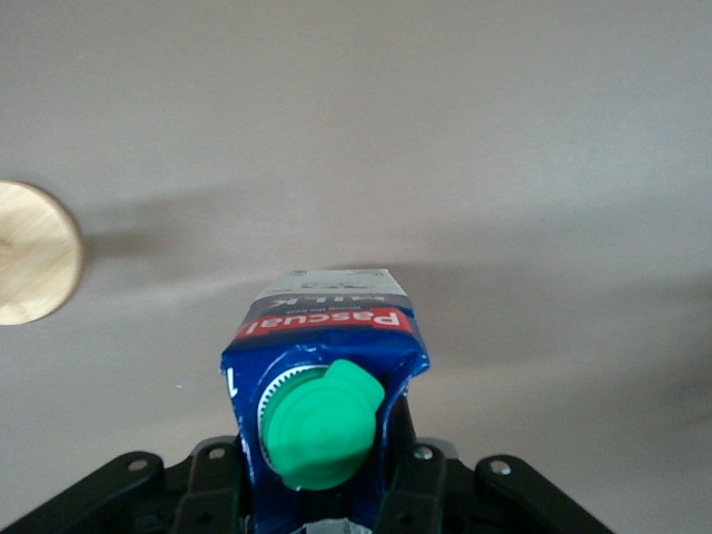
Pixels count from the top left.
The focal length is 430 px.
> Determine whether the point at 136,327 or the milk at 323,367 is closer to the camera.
the milk at 323,367
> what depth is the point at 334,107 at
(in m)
about 0.373 metres
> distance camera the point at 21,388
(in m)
about 0.387 metres
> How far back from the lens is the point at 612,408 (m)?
about 0.401 metres
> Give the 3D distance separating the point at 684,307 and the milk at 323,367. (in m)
about 0.416 metres
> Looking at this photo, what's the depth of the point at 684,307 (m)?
about 0.395 metres
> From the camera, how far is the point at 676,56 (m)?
about 0.376 metres
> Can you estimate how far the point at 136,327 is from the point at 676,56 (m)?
about 0.536 metres
